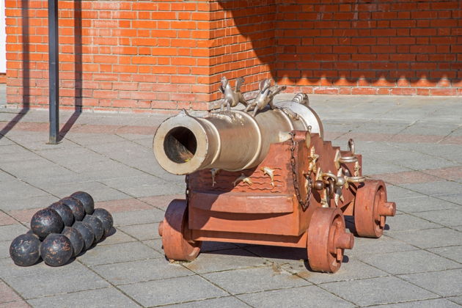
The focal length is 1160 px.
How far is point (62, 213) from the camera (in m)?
8.882
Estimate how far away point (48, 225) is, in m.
8.624
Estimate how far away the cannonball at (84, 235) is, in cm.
885.7
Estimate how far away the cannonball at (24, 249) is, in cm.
842.2
